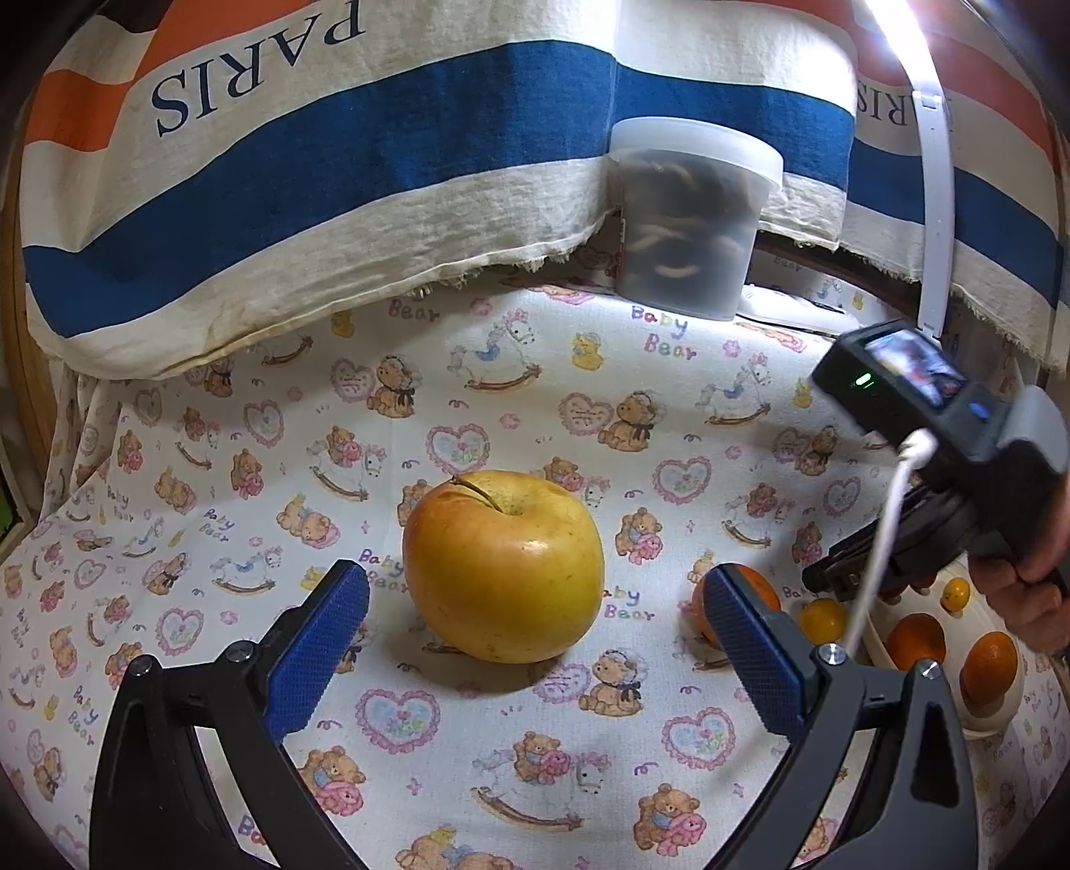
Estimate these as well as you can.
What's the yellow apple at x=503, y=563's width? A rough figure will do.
Approximately 8 cm.
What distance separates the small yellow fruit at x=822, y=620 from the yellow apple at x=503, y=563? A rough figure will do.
About 19 cm, straight-line.
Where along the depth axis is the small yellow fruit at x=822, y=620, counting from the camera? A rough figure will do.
It's roughly 17 cm from the lens.
